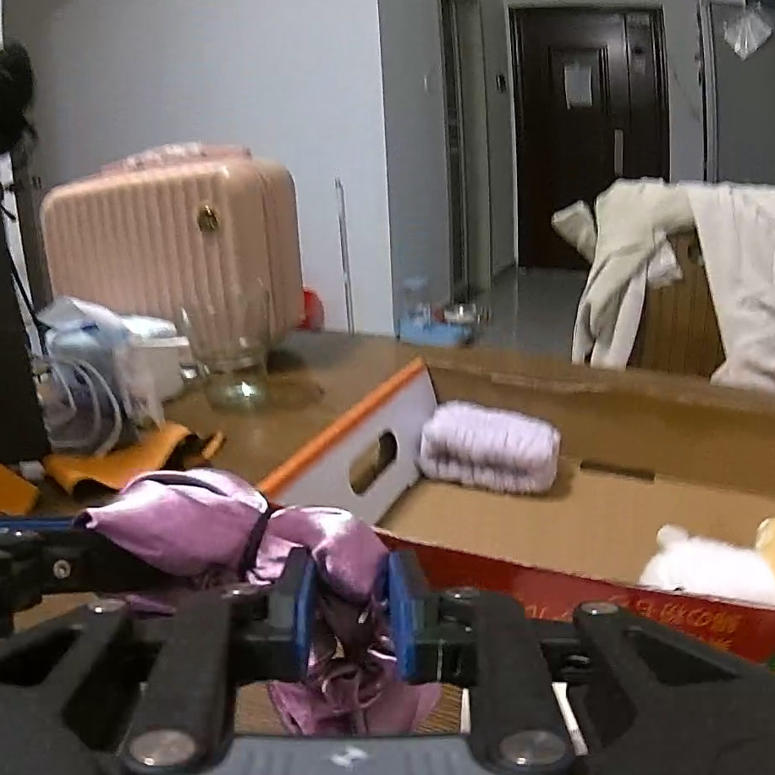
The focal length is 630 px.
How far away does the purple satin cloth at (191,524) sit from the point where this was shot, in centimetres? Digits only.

16.1

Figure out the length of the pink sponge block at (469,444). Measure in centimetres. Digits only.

9.8

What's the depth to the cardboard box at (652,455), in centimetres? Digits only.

43.2

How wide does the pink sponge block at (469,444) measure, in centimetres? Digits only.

5.9

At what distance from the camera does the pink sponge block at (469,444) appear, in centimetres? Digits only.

43.5

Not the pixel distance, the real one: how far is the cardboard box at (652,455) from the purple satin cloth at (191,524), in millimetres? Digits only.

380

